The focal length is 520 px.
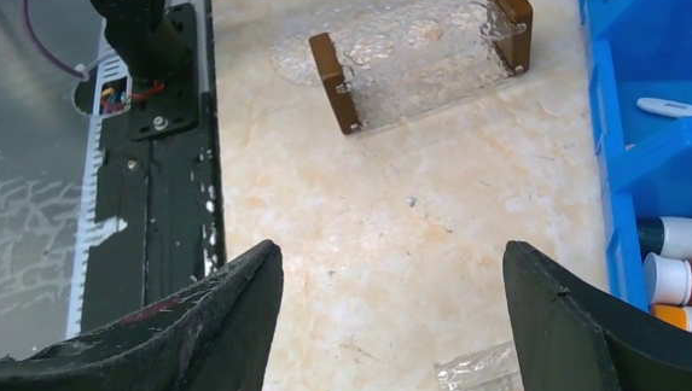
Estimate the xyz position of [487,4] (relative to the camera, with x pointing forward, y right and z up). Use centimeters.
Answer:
(46.0, 12.9, 17.5)

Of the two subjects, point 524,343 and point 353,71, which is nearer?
point 524,343

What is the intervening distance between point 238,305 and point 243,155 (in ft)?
1.361

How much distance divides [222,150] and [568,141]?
0.325 m

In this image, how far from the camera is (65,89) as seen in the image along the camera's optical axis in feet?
2.034

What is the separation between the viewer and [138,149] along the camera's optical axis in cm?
54.2

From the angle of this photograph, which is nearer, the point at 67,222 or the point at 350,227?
the point at 350,227

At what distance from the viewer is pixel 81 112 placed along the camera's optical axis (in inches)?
23.34

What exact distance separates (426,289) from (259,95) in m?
0.276

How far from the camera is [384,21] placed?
566mm

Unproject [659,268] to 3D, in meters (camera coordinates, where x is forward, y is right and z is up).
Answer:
(0.330, 0.212, -0.050)

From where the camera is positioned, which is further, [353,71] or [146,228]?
[353,71]

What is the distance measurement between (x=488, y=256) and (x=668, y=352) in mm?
345

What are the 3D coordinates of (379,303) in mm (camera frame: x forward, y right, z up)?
(407, 27, -83)

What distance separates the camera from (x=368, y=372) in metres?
0.382

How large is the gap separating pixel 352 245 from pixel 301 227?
0.164ft

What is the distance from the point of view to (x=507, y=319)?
14.77 inches

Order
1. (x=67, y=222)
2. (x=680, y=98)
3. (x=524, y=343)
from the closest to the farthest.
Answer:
(x=524, y=343) → (x=680, y=98) → (x=67, y=222)

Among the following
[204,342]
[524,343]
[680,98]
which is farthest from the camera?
[680,98]

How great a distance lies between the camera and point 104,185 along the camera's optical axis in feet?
1.733

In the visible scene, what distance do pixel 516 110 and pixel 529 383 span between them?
15.13 inches

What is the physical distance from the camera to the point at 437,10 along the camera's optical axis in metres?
0.556

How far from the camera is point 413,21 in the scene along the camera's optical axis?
0.556 m
